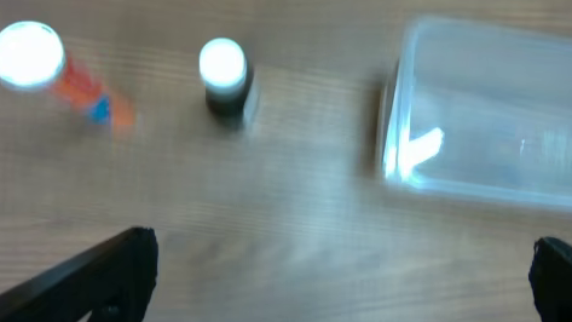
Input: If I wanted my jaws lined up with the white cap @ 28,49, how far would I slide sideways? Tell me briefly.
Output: 17.8 cm to the left, more or less.
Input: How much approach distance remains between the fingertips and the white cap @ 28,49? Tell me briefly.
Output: Approx. 14.3 cm.
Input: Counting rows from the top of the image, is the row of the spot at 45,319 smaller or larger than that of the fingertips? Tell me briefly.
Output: The row number is larger for the spot at 45,319.
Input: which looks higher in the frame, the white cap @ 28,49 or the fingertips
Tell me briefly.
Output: In the frame, the white cap @ 28,49 appears higher than the fingertips.
